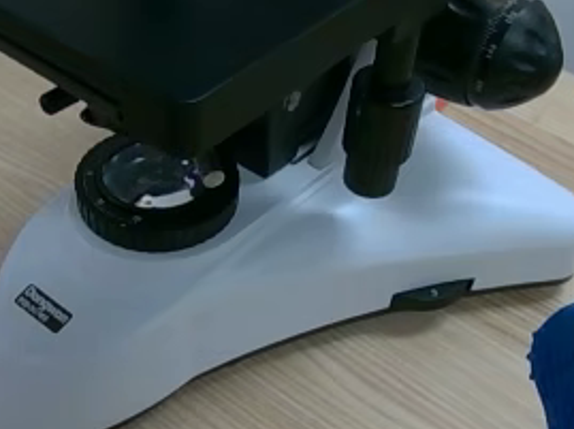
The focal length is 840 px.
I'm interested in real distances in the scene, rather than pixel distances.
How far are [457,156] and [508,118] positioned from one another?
14.0 centimetres

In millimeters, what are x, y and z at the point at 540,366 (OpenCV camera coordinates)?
(35, 21, 113)

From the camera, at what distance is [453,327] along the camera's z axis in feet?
1.315

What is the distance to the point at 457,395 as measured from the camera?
0.371 m

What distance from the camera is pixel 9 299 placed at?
321 millimetres

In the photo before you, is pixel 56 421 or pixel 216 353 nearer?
pixel 56 421

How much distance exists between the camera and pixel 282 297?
1.146 feet

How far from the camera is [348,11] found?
0.242 m

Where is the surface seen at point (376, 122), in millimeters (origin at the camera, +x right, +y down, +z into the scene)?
(32, -32, 307)

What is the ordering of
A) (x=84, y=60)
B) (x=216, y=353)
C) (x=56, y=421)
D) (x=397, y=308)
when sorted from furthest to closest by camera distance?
1. (x=397, y=308)
2. (x=216, y=353)
3. (x=56, y=421)
4. (x=84, y=60)

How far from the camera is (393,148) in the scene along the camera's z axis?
314 millimetres

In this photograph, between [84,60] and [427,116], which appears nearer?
[84,60]

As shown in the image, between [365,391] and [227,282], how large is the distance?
8.8 centimetres

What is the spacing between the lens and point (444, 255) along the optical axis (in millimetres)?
381

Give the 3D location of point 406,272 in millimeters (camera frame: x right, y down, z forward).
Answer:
(54, 26, 378)

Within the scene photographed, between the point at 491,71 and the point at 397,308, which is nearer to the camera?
the point at 491,71

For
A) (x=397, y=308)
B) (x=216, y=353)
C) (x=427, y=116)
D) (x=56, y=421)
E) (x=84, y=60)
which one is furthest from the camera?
(x=427, y=116)

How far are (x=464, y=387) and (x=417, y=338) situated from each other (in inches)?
1.32

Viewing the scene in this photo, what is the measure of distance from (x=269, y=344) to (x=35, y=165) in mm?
181

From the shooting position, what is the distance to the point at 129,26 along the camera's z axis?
0.225 meters

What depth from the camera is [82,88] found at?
0.223m

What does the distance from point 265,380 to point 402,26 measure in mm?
169

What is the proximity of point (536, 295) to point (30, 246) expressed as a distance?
0.246 meters
